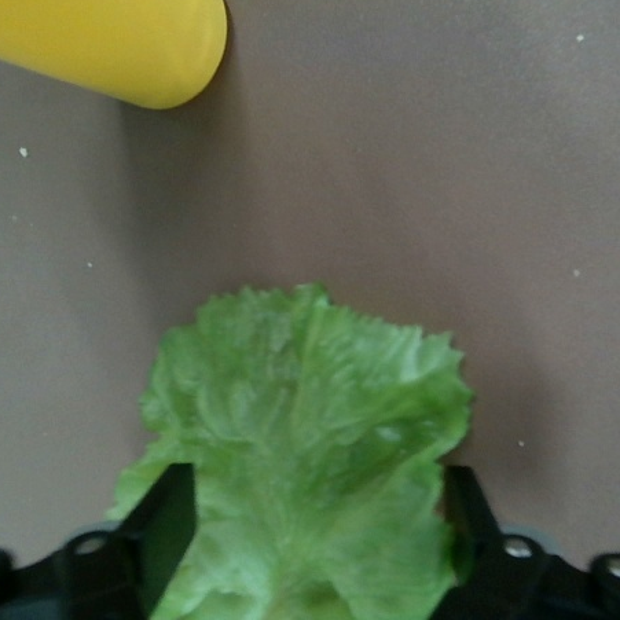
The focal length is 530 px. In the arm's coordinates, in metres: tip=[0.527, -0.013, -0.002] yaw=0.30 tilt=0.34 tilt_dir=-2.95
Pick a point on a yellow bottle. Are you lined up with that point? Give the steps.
Yellow bottle: at (128, 29)
Spot straight below the gripper: (324, 486)
Gap right in the picture ≈ -0.032 m
Gap up in the picture ≈ 0.127 m
Picture right, in the arm's axes = (cos(yaw), sin(yaw)) = (cos(0.30), sin(0.30)) = (0.955, 0.296)
Picture up, in the arm's axes = (-sin(yaw), cos(yaw)) = (-0.296, 0.955)
Move = gap right × picture right + gap up × picture up = -0.032 × (0.955, 0.296) + 0.127 × (-0.296, 0.955) = (-0.068, 0.112) m
New position = tip + move = (0.527, -0.013) + (-0.068, 0.112) = (0.459, 0.099) m
Length of the move = √((-0.068)² + 0.112²) = 0.131 m
Lined up (within 0.02 m)? 0.131 ≥ 0.02, so no
